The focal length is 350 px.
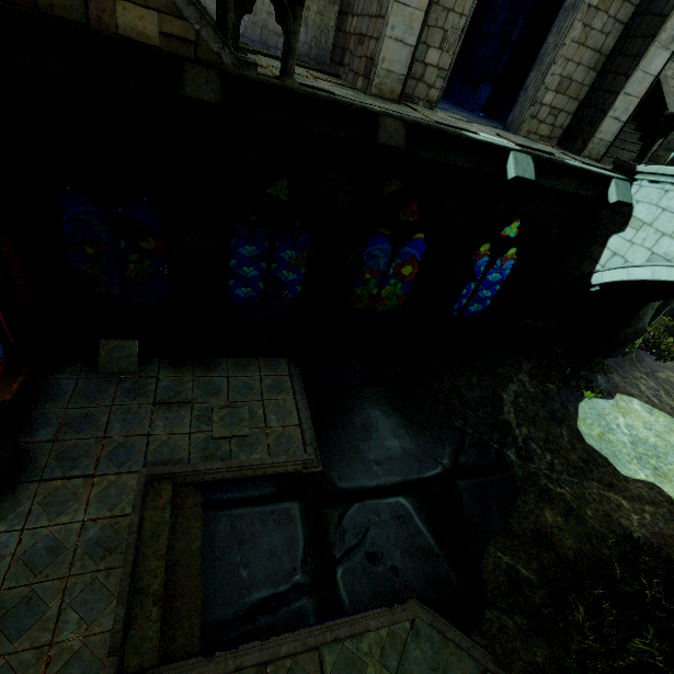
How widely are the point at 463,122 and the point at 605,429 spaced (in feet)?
32.8

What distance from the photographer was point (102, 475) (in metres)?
6.40

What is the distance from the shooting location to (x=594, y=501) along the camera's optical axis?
886 cm

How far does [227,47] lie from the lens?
17.6ft

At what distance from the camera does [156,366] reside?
8.51 metres

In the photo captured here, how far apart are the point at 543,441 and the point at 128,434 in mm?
10562

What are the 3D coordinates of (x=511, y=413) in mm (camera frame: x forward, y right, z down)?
(10193, 5053, 2243)

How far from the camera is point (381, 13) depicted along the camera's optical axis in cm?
709

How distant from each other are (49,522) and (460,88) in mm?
18949

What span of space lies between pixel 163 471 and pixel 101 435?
1.53m

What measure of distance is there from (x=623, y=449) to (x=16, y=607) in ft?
46.4

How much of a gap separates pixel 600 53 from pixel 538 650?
13.7m

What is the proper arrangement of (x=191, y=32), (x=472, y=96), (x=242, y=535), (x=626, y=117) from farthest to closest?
(x=472, y=96) > (x=626, y=117) > (x=242, y=535) > (x=191, y=32)

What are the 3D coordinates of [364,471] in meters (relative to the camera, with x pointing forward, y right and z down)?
(8.11, 0.62, 3.14)

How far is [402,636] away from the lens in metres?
5.68

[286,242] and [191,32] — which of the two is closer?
[191,32]

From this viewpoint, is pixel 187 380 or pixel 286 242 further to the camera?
pixel 286 242

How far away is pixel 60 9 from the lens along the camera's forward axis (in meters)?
4.64

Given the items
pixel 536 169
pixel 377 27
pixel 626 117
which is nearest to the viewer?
pixel 377 27

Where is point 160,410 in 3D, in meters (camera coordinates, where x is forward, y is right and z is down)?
(7.68, -3.89, 1.62)

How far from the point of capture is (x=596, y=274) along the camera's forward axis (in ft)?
31.4

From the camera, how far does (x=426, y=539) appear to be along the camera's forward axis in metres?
7.29
